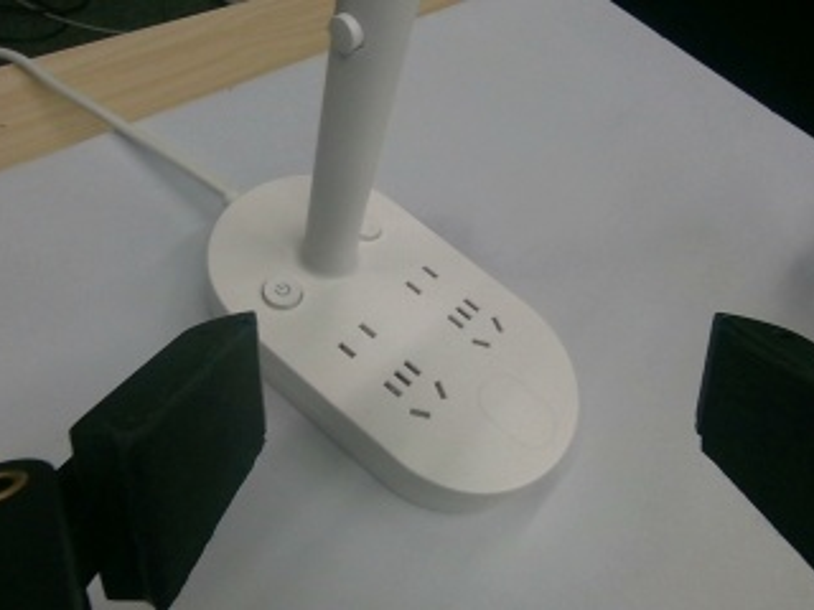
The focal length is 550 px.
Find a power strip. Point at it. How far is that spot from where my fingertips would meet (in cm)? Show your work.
Where the fingertips would meet: at (477, 341), depth: about 11.4 cm
Power strip: at (415, 362), depth: about 22.6 cm
Ahead = object depth - fingertip depth = 22.6 - 11.4 = 11.2 cm
Right of the fingertips: about -1.5 cm
Down from the fingertips: about 1.6 cm
Total distance = sqrt(ahead^2 + right^2 + down^2) = sqrt(11.2^2 + (-1.5)^2 + 1.6^2) = 11.4 cm
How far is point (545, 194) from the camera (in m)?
0.350
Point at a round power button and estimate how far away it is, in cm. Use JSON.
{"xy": [281, 291], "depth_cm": 22.5}
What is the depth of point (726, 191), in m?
0.404
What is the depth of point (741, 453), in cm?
8.7
